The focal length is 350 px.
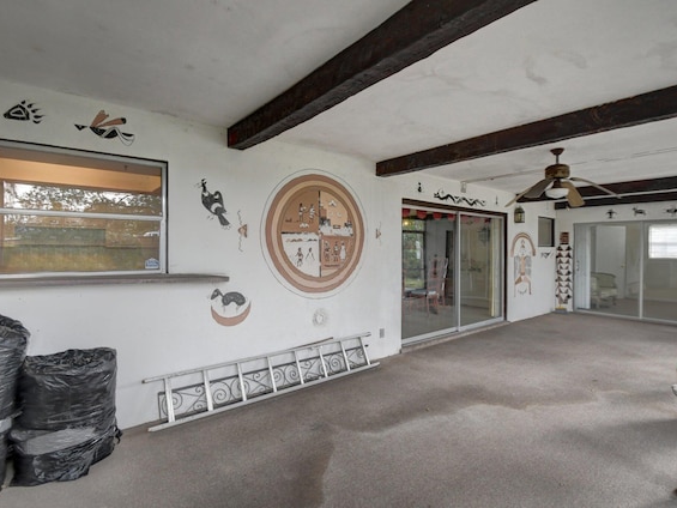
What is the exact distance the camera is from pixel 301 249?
3.95 meters

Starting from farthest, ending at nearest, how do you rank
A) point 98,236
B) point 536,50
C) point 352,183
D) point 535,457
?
point 352,183, point 98,236, point 535,457, point 536,50

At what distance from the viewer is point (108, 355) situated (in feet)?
8.46

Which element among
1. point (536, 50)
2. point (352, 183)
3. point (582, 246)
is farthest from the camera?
point (582, 246)

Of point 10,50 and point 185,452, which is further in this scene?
point 185,452

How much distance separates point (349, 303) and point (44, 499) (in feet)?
9.98

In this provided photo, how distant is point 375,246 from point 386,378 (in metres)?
1.68

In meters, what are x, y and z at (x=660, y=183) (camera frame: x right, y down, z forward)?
(5.26, -1.14, 5.42)

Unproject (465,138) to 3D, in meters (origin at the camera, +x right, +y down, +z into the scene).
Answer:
(1.35, -1.22, 3.61)

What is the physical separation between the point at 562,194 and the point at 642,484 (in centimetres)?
302

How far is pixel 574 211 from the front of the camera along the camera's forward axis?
7882mm

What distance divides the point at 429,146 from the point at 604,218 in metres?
6.05

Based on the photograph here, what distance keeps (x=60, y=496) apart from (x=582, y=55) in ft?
13.5

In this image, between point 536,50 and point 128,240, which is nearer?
point 536,50

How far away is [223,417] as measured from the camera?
10.2ft

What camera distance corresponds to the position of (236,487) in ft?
7.14

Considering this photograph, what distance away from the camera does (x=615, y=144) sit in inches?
145

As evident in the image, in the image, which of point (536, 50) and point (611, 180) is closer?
point (536, 50)

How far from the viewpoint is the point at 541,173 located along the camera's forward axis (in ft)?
16.8

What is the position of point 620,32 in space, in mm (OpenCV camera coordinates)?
(1531, -1199, 1813)

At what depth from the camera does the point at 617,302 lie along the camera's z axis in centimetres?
754

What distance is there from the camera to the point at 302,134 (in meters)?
3.58

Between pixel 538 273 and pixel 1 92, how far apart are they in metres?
8.60
